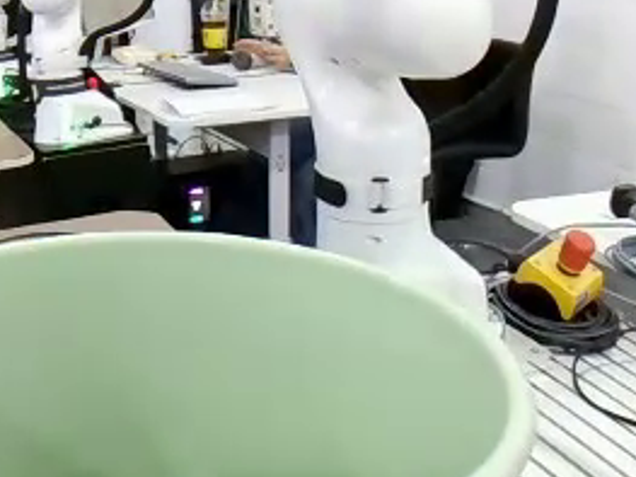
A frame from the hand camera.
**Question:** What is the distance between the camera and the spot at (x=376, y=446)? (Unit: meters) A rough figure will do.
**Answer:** 0.12 m

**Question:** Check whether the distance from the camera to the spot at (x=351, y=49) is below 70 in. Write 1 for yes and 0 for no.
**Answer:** 1

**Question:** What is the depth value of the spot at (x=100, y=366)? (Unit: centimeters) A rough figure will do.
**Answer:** 13 cm

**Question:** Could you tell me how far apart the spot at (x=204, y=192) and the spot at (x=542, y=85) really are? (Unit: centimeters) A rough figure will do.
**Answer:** 143 cm

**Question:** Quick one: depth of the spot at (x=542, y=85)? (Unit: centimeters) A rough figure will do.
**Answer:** 335 cm

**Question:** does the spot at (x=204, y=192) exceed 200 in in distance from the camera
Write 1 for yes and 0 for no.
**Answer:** 0

